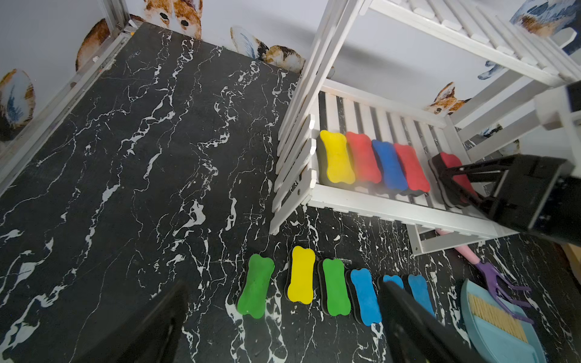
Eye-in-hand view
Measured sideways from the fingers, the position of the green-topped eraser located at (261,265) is 3.3 cm left.
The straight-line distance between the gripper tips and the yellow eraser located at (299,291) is 22.2 cm.
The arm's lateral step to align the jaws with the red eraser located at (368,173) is 10.1 cm right.
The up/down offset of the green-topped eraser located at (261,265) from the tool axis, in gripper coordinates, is 14.9 cm down.
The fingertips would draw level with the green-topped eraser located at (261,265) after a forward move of 14.5 cm.
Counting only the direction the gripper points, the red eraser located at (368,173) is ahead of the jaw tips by 15.8 cm.
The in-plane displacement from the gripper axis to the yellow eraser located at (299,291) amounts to 2.2 cm right and 18.0 cm down.
